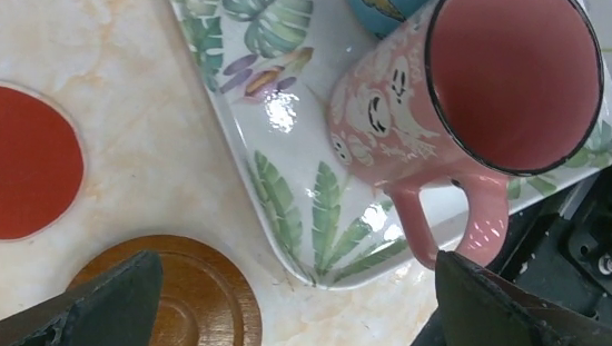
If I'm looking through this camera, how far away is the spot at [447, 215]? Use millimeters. 315 mm or so.
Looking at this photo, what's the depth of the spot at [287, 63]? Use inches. The camera is 11.6 in from the spot at [287, 63].
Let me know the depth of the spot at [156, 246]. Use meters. Close to 0.258 m.
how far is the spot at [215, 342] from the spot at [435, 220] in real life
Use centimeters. About 15.7 cm apart.
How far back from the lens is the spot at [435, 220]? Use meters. It's about 0.312 m away.
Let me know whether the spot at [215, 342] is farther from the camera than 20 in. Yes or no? No.
